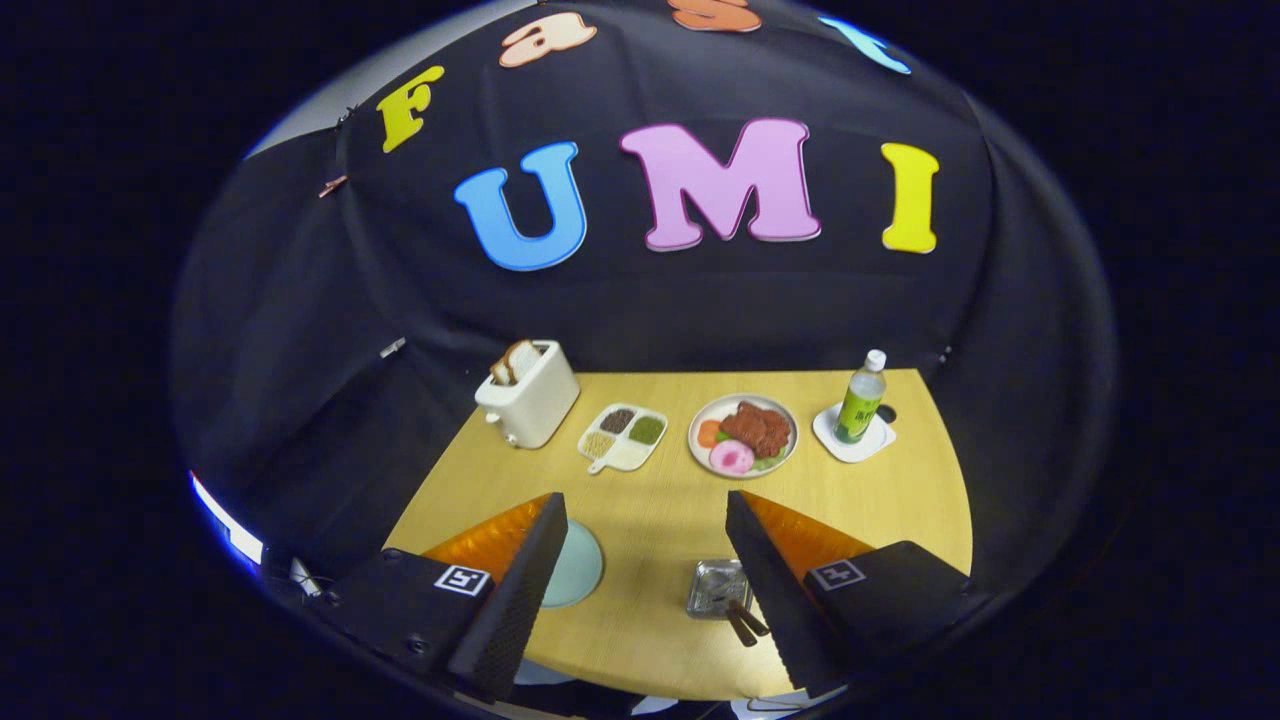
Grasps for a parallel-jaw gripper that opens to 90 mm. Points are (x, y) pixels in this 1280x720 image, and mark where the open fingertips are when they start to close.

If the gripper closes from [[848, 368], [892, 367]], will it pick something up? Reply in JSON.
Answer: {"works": true}

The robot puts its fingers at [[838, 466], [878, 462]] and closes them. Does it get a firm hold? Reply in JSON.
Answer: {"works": false, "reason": "slips"}

